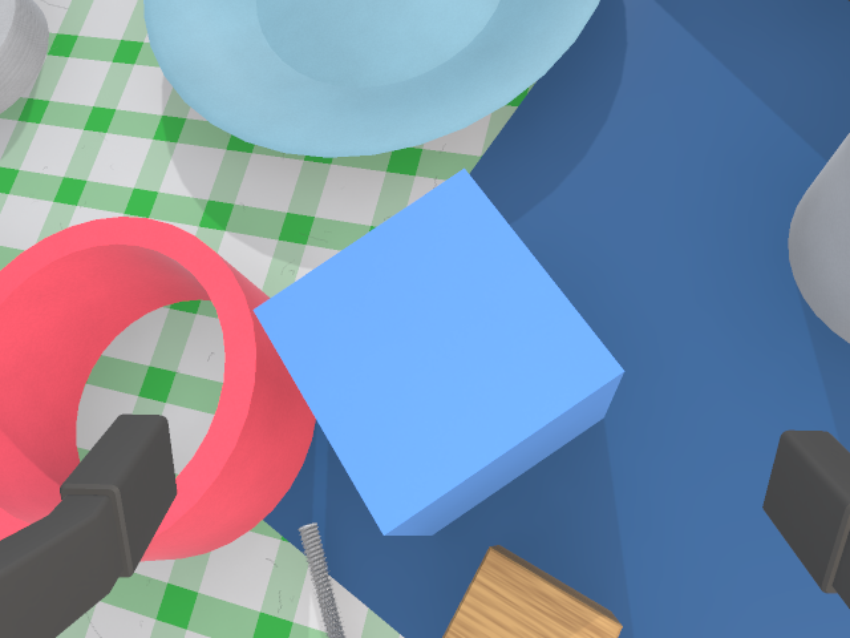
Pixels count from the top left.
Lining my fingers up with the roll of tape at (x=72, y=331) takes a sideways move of 122 millimetres left.
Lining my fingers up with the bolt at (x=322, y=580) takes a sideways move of 38 millimetres left.
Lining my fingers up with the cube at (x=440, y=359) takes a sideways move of 5 millimetres left.
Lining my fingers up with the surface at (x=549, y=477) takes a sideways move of 27 millimetres right.
